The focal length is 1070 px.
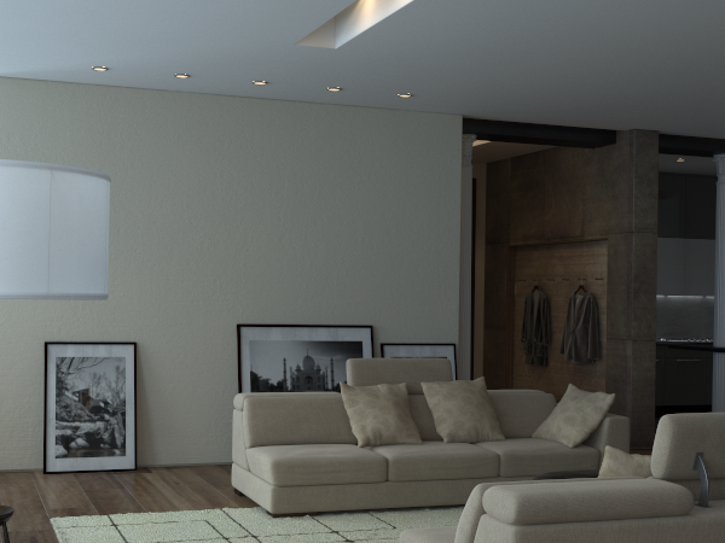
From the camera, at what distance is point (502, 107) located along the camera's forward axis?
29.8ft

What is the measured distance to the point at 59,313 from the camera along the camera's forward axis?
8.18m

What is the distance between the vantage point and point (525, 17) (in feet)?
20.2

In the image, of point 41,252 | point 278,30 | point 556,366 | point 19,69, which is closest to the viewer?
point 41,252

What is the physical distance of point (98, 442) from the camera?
8121 mm

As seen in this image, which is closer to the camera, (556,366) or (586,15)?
(586,15)

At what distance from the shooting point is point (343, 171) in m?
9.04

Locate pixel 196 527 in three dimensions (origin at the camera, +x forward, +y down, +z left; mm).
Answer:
(6165, 1485, 962)

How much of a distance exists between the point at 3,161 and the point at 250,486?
4452mm

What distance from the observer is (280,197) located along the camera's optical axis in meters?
8.84

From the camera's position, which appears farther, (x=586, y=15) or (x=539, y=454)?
(x=539, y=454)

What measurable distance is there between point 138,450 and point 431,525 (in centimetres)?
293

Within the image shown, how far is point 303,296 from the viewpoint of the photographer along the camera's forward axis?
889 cm

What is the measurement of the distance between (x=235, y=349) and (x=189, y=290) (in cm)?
61

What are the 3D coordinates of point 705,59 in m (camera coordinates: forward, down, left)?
(7.18, -1.41, -2.27)

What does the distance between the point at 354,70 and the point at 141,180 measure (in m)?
1.98

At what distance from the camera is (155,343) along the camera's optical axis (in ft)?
27.7

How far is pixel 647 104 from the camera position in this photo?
8833mm

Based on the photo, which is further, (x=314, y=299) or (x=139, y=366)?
(x=314, y=299)

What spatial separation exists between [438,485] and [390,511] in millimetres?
345

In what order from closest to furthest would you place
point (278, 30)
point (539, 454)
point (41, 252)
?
point (41, 252)
point (278, 30)
point (539, 454)

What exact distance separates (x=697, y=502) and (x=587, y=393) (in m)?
3.37

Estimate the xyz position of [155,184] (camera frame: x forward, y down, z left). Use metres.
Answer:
(8.45, -0.69, 1.64)
